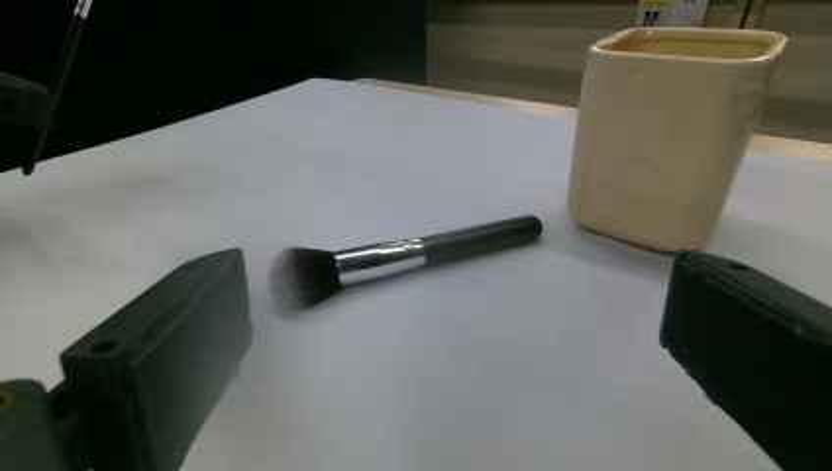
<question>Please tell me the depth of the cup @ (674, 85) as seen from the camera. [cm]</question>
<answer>19.9 centimetres from the camera.</answer>
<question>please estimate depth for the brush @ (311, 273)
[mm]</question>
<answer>The brush @ (311, 273) sits about 226 millimetres away.</answer>
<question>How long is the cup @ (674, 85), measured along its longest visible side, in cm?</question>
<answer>It measures roughly 13.1 centimetres.</answer>
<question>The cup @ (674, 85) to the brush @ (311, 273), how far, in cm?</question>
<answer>It's about 20.1 centimetres.</answer>
